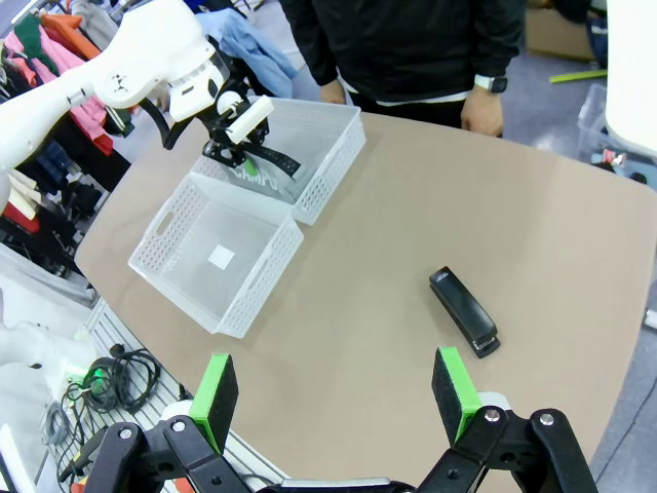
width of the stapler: 1.4 inches
